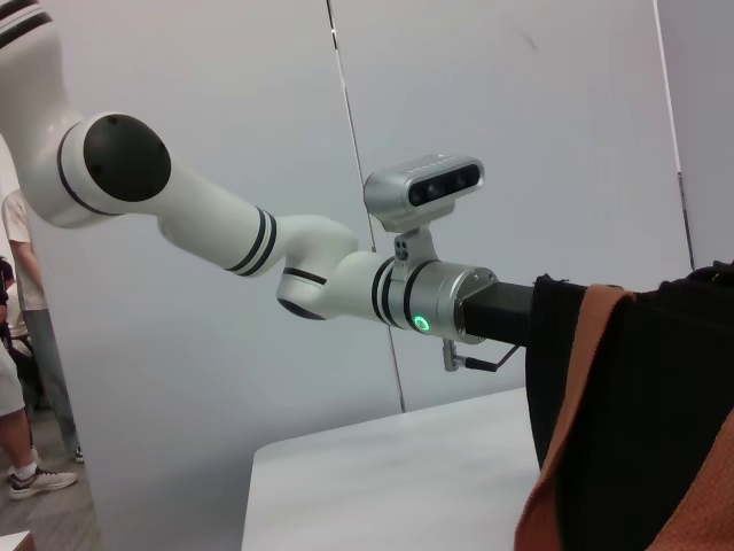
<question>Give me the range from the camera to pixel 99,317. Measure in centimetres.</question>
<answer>Looking through the camera, pixel 99,317 is about 85.1 cm away.</answer>
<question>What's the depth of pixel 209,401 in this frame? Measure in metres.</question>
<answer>Looking through the camera, pixel 209,401 is about 0.876 m away.</answer>
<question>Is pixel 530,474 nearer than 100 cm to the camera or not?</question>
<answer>yes</answer>
